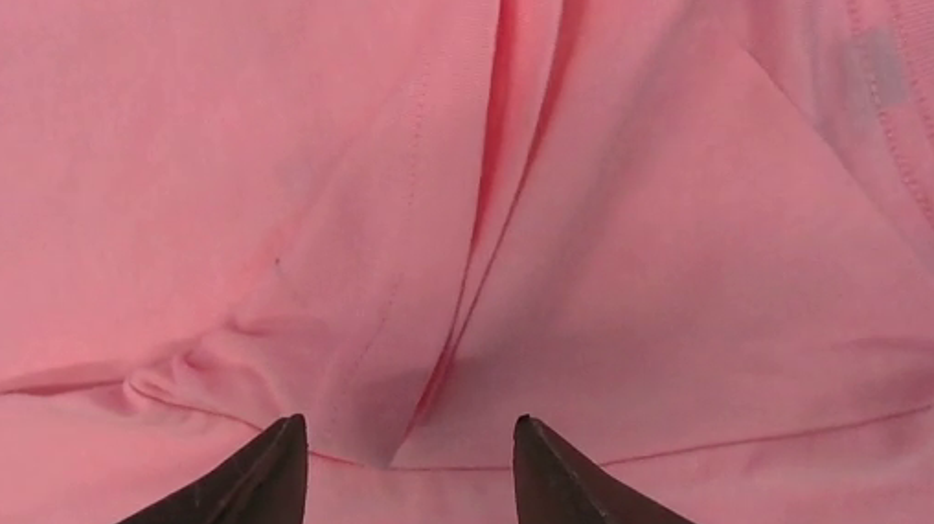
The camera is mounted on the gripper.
you're the gripper. is the salmon-pink t-shirt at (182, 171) less than 50 mm from your fingertips? True or false? false
